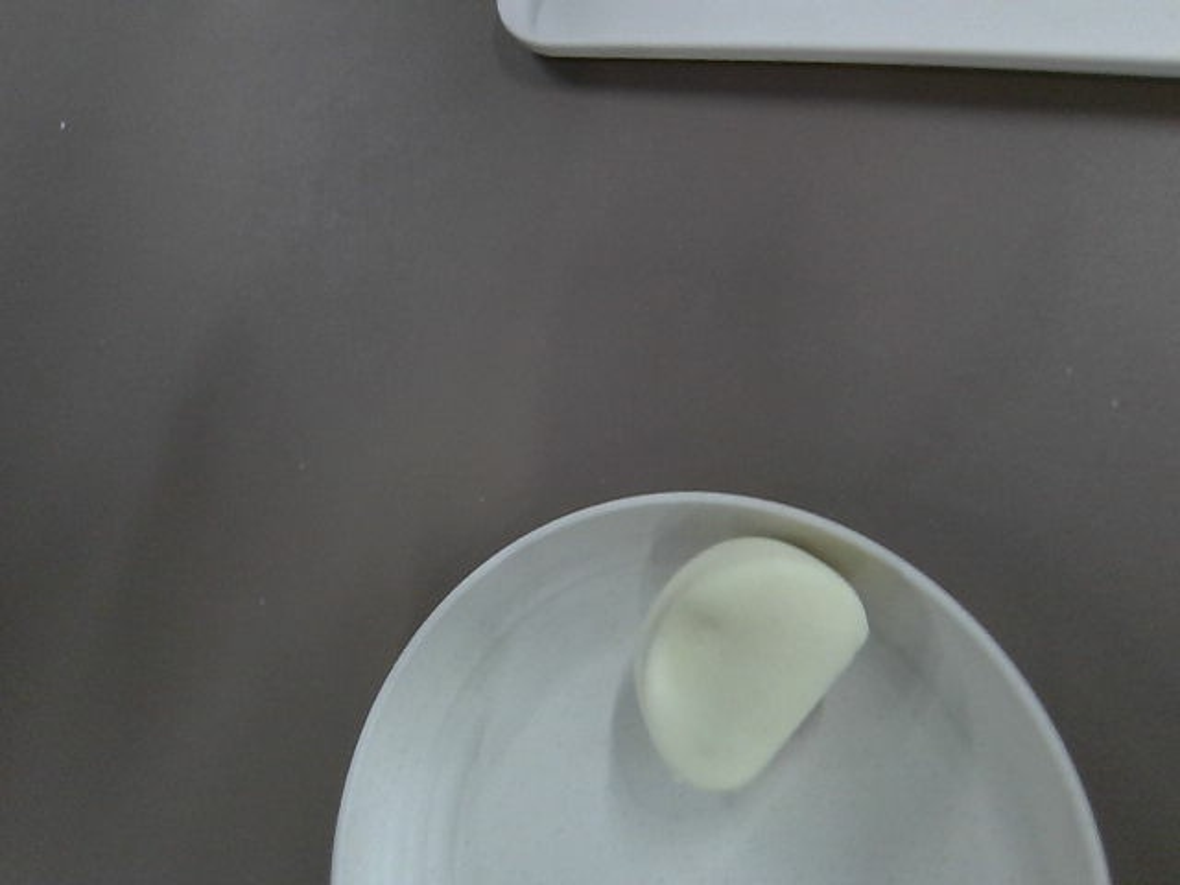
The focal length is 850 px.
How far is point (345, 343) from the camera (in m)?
0.34
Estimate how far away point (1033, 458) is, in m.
0.24
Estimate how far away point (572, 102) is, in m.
0.33
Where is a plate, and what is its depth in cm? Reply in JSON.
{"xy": [506, 769], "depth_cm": 25.8}
